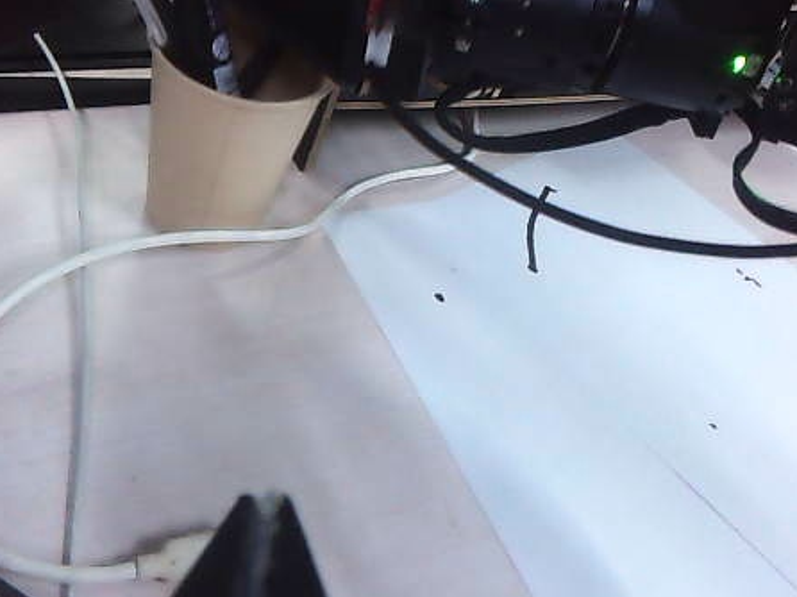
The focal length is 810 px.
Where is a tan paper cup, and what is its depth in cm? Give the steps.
Location: (229, 151)
Edge pixels: (148, 138), (288, 171)
Size in pixels = √((288 - 148)² + (171 - 138)²) = 144 px
Real size ≈ 5.9 cm
Depth = focal length × real size / size in pixels = 810 × 5.9 / 144 = 33.2 cm
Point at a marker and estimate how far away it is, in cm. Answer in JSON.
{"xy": [145, 0], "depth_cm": 28.8}
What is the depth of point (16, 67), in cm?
40.0
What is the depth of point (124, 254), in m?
0.346
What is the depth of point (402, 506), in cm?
30.0
